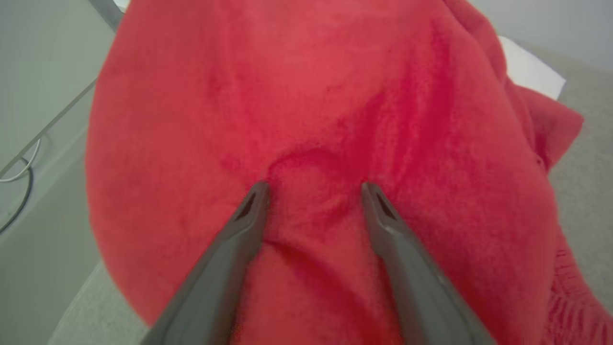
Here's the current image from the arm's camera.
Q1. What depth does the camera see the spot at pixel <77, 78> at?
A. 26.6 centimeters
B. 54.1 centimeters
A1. B.

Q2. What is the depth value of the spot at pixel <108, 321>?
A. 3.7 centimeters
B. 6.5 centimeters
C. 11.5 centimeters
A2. C.

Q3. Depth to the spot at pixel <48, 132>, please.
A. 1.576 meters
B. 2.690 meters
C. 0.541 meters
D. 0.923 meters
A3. C.

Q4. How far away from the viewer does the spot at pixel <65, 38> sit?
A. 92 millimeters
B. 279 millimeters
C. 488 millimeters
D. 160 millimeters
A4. C.

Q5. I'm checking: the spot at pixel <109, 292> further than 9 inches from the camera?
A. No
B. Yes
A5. A.

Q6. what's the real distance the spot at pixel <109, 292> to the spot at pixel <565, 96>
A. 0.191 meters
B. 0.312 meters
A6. B.

